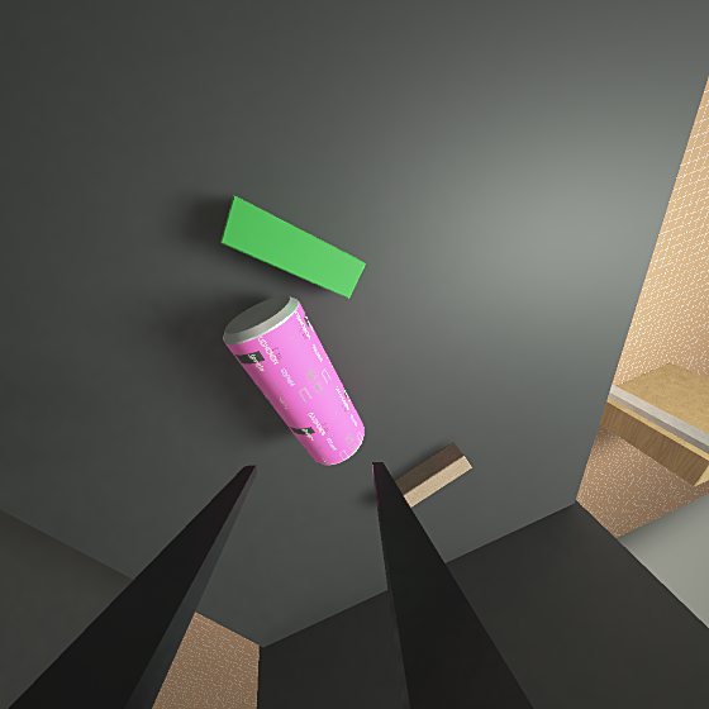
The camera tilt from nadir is 32°.
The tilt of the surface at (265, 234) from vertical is 90°.
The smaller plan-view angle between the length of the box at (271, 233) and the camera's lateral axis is 27°.
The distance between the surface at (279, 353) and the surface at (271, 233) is 7.0 cm.
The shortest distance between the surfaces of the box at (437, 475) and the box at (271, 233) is 23.8 cm.
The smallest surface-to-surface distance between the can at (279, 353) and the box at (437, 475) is 13.3 cm.
